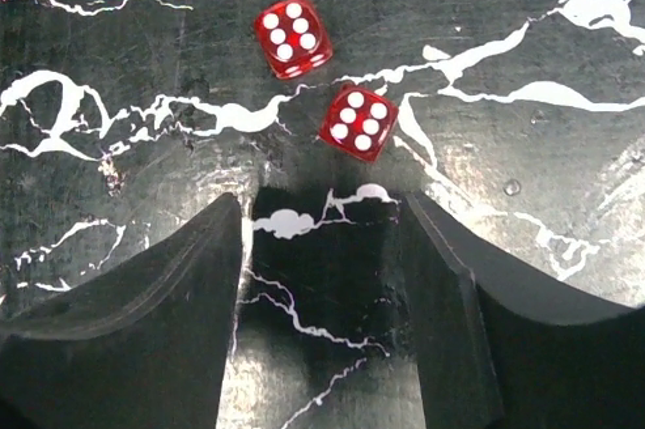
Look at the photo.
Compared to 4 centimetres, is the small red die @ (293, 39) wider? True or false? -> False
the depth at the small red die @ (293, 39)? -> 6.1 inches
